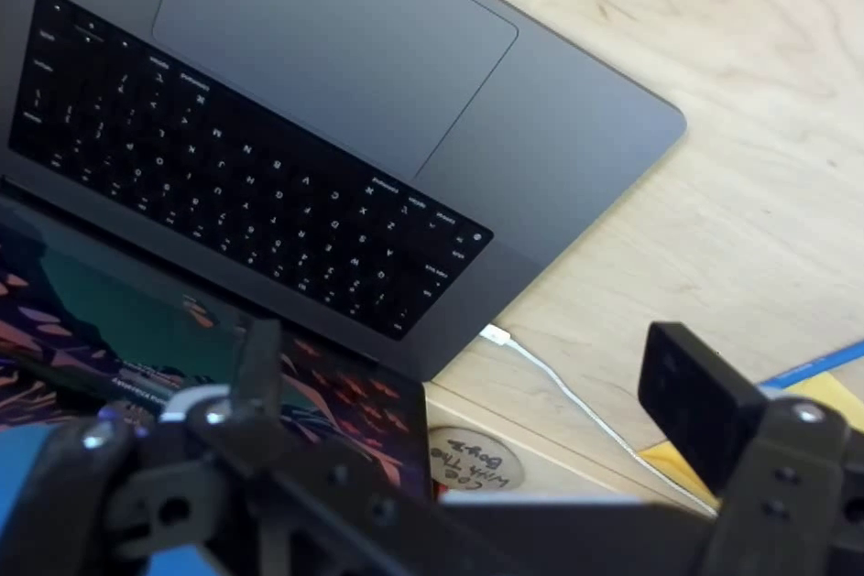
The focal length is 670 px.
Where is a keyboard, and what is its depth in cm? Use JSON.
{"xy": [130, 124], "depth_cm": 38.4}
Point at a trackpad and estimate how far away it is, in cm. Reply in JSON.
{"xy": [313, 20], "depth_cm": 33.1}
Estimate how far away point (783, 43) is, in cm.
31.0
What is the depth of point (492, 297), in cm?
42.4
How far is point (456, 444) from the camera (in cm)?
52.5
